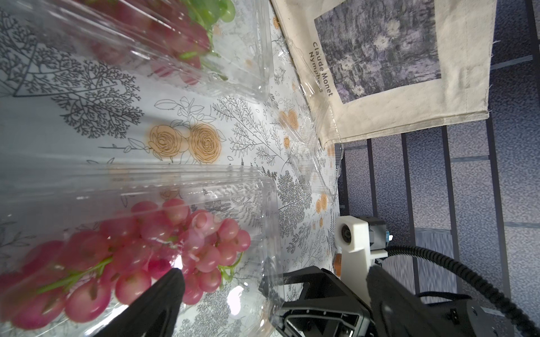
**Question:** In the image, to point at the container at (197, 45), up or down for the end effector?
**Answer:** up

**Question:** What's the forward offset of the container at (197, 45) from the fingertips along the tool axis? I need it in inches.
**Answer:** 4.0

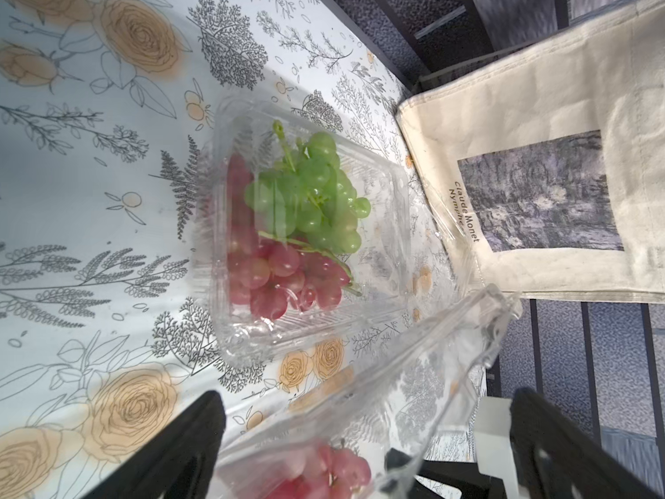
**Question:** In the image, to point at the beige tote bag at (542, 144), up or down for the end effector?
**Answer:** up

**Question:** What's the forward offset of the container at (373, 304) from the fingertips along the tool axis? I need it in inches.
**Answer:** 7.9

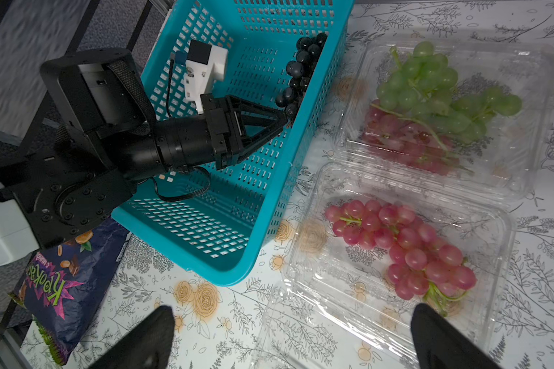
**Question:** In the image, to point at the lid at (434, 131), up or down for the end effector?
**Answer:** up

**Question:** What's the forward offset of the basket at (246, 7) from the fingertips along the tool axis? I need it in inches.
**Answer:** 15.2

